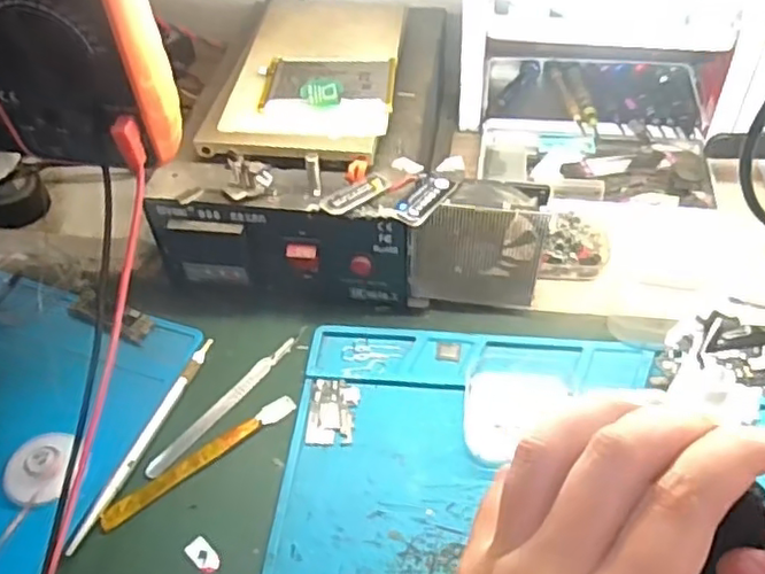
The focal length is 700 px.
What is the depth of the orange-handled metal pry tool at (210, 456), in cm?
39.8
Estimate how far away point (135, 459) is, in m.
0.405
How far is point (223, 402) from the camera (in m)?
0.425
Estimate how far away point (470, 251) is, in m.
0.428
